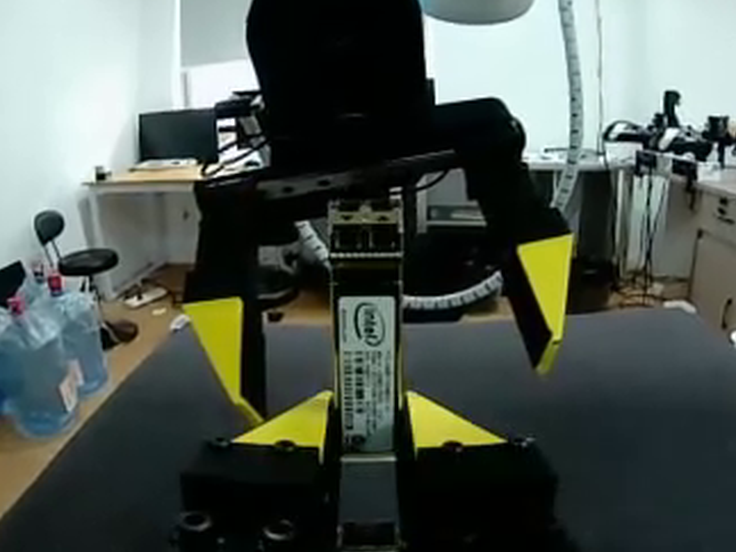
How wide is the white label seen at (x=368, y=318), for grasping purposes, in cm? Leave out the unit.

1.5

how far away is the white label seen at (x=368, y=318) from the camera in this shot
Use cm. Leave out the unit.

12.3

